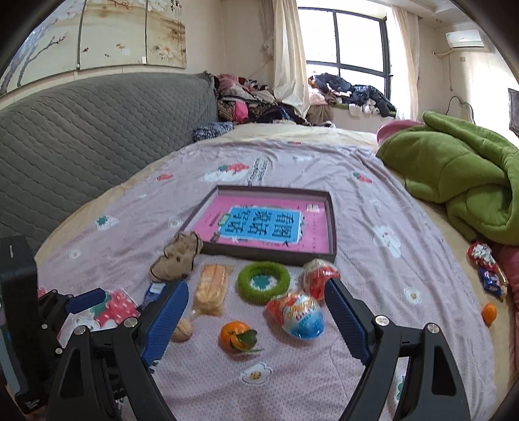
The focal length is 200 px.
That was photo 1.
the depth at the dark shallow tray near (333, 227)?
14.6 inches.
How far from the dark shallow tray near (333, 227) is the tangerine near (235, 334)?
10.6 inches.
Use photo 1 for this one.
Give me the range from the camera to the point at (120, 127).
27.5 inches.
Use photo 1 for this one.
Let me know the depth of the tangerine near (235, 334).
7.9 inches.
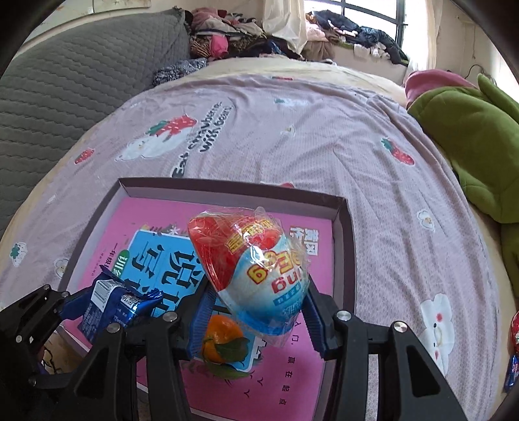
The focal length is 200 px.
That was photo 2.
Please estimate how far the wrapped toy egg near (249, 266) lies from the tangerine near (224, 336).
2.9 inches.
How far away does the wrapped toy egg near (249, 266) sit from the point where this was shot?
3.3 inches.
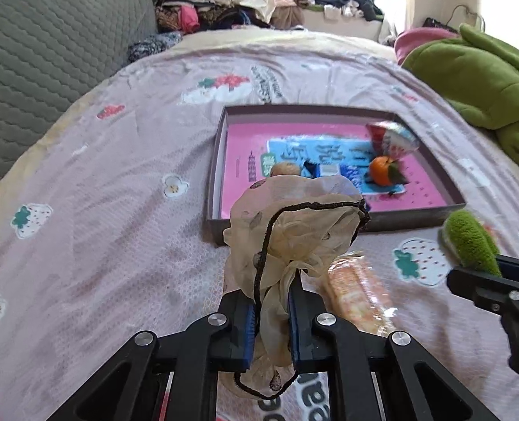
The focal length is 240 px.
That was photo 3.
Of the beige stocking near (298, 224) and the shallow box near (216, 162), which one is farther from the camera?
The shallow box.
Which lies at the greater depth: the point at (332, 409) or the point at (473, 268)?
The point at (473, 268).
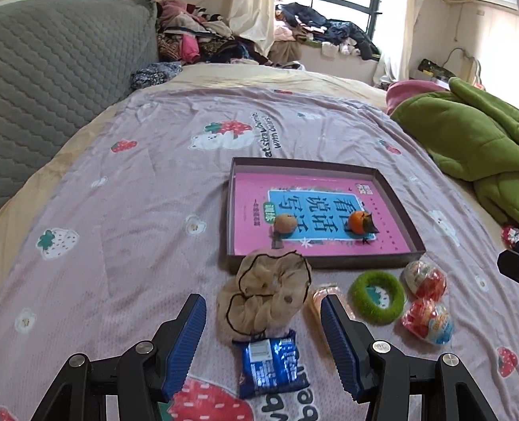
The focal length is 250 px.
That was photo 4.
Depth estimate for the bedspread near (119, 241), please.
12.1 inches.
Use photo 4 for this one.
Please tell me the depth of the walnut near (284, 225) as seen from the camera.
13.4 inches.
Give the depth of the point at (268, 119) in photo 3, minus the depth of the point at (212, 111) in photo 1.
-46.3 inches.
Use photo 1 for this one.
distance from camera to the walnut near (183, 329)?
8.2 inches.
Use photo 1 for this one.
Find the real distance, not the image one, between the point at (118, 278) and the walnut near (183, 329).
7.5 inches.
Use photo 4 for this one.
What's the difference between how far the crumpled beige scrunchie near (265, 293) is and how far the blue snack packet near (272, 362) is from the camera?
1.8 inches.
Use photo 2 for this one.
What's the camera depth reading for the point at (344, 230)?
7.1 inches.
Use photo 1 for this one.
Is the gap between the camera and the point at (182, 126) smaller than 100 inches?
Yes.
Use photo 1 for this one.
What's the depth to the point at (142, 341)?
2.4 inches.
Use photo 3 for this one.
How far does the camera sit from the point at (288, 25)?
76.7 inches.
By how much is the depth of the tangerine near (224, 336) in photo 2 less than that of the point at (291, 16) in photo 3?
69.3 inches.
